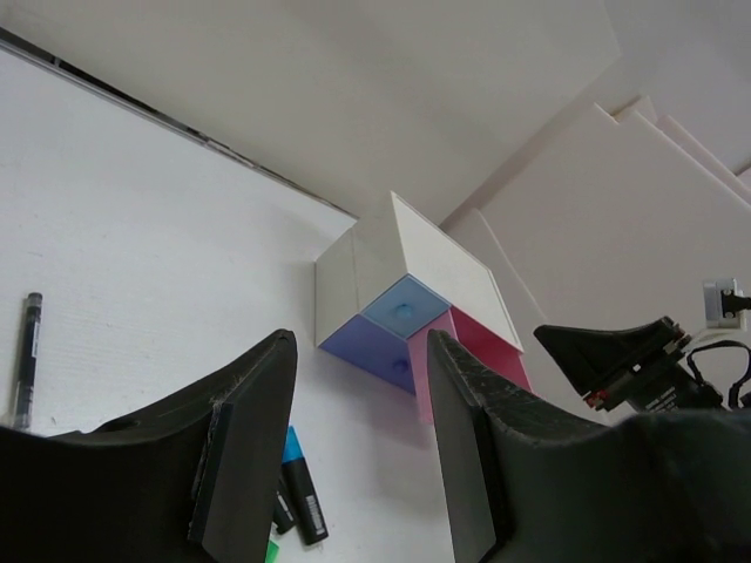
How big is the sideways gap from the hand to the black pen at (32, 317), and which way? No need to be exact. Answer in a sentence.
The lateral shift required before the jaws line up with the black pen at (32, 317) is 25 cm left.
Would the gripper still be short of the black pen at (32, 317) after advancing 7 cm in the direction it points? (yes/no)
Yes.
